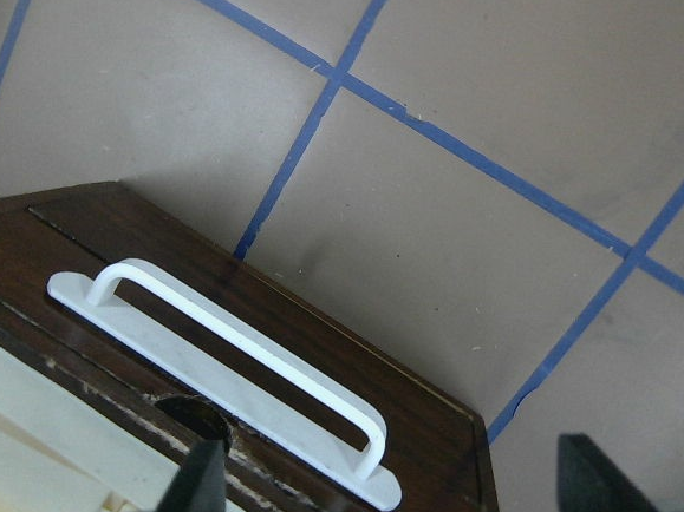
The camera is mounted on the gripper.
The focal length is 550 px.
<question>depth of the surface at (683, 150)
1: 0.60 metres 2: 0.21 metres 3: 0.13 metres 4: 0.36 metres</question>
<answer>4</answer>
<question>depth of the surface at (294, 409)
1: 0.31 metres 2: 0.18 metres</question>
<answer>1</answer>
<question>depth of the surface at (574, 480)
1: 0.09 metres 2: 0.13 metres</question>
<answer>2</answer>
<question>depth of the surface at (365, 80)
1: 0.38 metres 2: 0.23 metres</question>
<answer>1</answer>
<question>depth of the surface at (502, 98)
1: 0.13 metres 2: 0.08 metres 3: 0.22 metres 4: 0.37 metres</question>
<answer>4</answer>
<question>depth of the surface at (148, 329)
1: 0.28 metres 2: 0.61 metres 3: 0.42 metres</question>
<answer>1</answer>
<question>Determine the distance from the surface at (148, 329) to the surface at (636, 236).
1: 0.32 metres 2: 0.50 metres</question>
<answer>1</answer>
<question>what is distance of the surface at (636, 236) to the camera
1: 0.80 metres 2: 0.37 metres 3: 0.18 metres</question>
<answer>2</answer>
